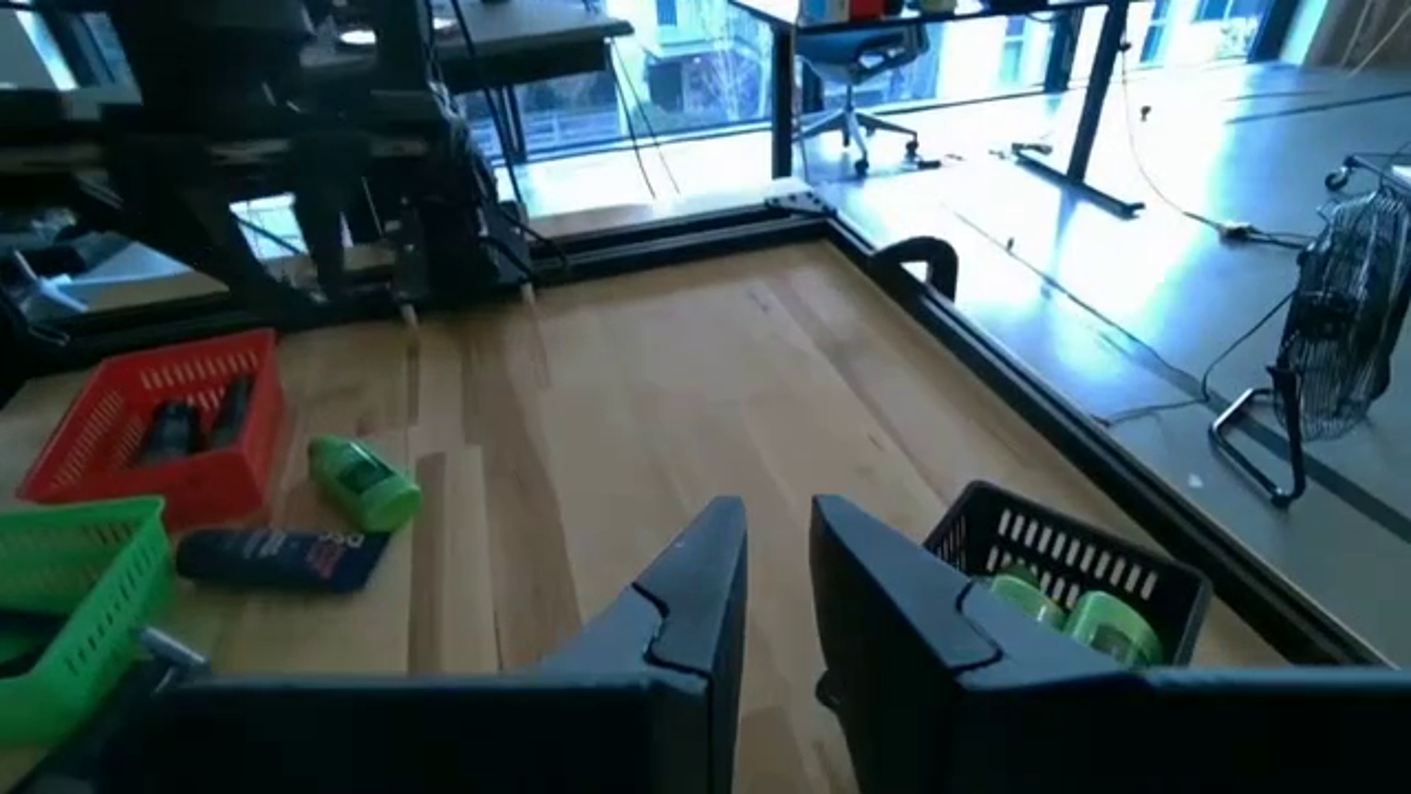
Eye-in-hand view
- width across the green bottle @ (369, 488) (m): 0.037
